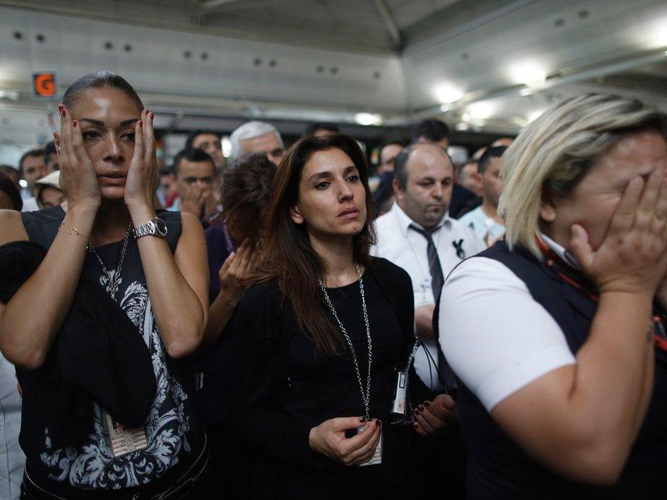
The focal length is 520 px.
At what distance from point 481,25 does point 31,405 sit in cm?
1077

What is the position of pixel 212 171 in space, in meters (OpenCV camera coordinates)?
(-0.98, -0.64, 4.23)

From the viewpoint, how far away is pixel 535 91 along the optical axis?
10.7 meters

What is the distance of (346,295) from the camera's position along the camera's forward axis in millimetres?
1968

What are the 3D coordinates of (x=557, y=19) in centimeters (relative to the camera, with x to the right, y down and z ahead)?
(400, -412, 916)

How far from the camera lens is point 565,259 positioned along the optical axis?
1193 mm

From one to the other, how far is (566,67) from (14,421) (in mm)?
10706

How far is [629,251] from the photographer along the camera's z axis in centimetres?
102

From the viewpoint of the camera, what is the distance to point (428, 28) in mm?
11604

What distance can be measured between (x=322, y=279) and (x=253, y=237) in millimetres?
701

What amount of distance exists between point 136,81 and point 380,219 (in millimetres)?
8279

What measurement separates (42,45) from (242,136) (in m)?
6.95

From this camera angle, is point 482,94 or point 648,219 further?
point 482,94

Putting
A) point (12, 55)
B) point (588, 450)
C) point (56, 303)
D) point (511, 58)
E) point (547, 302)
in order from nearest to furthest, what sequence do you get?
point (588, 450) < point (547, 302) < point (56, 303) < point (12, 55) < point (511, 58)

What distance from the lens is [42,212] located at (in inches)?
62.0

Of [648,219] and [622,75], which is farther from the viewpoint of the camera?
[622,75]

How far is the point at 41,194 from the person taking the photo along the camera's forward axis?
3904 millimetres

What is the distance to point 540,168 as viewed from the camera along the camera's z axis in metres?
1.17

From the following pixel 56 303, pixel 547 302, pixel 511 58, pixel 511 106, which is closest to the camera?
pixel 547 302

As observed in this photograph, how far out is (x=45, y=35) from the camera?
8857 millimetres

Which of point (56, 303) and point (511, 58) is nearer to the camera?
point (56, 303)

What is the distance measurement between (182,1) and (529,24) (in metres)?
6.44

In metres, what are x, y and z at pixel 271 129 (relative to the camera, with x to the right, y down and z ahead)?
(-0.48, -0.94, 4.05)
